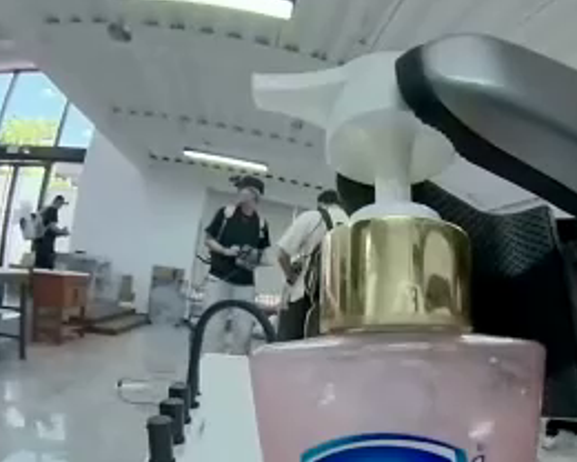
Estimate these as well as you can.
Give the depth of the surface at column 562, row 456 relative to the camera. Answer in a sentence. From where the picture was taken, the surface at column 562, row 456 is about 143.9 centimeters away.
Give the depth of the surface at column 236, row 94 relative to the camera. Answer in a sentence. From where the picture was taken, the surface at column 236, row 94 is about 388.3 centimeters away.
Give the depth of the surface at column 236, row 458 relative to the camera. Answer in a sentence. From where the picture was taken, the surface at column 236, row 458 is about 55.5 centimeters away.
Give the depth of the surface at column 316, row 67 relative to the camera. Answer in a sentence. From where the picture was taken, the surface at column 316, row 67 is about 301.0 centimeters away.
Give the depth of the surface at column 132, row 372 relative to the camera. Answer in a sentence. From where the picture was taken, the surface at column 132, row 372 is about 284.7 centimeters away.
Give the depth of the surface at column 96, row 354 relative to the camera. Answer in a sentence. From where the picture was taken, the surface at column 96, row 354 is about 326.9 centimeters away.
